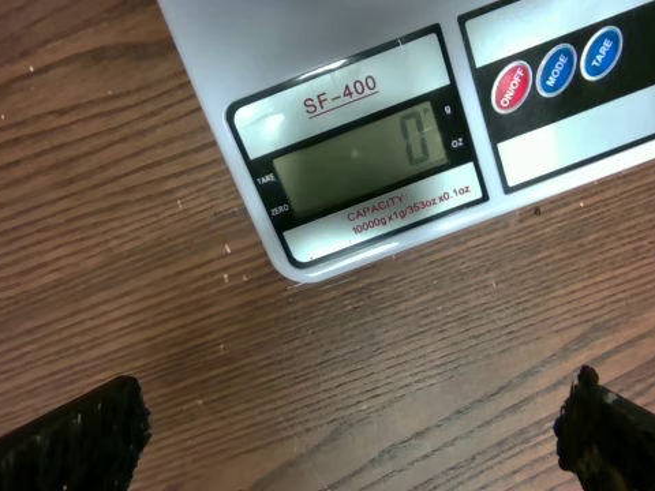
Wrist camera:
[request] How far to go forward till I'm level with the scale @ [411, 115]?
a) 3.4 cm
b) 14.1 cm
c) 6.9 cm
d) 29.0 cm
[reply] c) 6.9 cm
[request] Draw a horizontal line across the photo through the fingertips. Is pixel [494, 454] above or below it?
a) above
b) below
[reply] b) below
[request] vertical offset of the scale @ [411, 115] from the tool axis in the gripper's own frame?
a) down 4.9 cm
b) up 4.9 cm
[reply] b) up 4.9 cm
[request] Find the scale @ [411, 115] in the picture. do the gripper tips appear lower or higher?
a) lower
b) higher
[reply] a) lower
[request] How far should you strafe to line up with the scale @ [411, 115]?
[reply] Right 1.5 cm
